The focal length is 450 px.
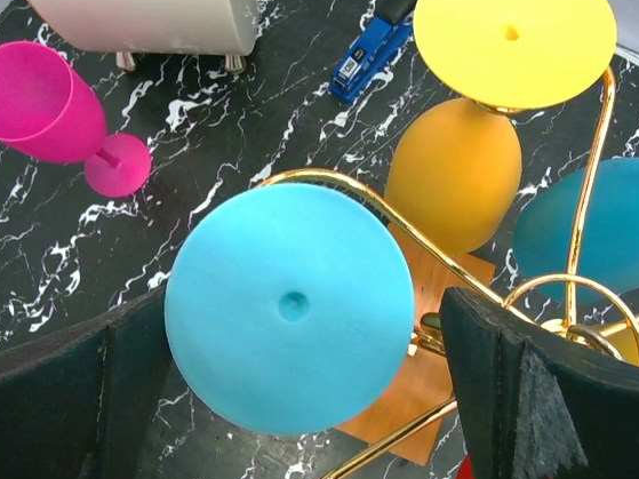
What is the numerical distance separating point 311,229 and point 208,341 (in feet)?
0.15

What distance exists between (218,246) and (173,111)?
43.3 centimetres

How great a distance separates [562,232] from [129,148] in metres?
0.45

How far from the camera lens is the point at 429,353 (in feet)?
1.44

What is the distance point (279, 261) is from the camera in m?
0.14

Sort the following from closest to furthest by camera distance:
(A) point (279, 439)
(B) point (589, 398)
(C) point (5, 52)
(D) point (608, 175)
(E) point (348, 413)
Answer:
(B) point (589, 398) < (E) point (348, 413) < (D) point (608, 175) < (C) point (5, 52) < (A) point (279, 439)

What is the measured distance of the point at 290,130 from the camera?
512 mm

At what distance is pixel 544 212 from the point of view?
26.8 centimetres

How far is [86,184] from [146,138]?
0.273ft

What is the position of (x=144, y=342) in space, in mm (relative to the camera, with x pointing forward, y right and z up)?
(119, -46, -27)

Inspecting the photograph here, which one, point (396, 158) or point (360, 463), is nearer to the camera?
point (360, 463)

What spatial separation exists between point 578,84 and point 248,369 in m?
0.15

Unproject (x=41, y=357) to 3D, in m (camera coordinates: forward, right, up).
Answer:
(0.084, -0.051, -0.022)

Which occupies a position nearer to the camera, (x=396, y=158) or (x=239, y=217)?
(x=239, y=217)

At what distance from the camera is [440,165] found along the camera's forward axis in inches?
9.42

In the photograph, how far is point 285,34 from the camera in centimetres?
53.7

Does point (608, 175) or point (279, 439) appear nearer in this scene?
point (608, 175)

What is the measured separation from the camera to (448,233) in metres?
0.28

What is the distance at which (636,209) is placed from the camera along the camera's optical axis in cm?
21.2

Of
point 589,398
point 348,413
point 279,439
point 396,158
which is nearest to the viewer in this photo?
point 589,398

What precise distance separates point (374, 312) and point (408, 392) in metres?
0.33

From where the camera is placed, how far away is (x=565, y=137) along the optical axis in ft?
1.65

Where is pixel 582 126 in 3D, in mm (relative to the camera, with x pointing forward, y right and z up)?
(507, 304, 131)
